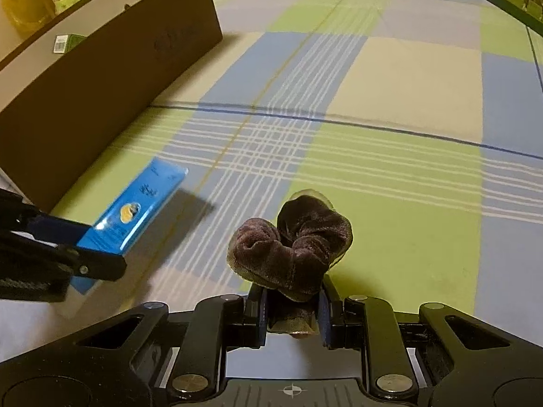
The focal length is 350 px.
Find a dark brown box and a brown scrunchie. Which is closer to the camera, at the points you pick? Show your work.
Dark brown box: at (42, 113), depth ≈ 25.4 cm
Brown scrunchie: at (288, 258), depth ≈ 11.4 cm
Depths: 11.4 < 25.4
Answer: brown scrunchie
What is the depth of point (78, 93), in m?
0.28
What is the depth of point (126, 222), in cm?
22.0
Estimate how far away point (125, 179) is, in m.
0.30
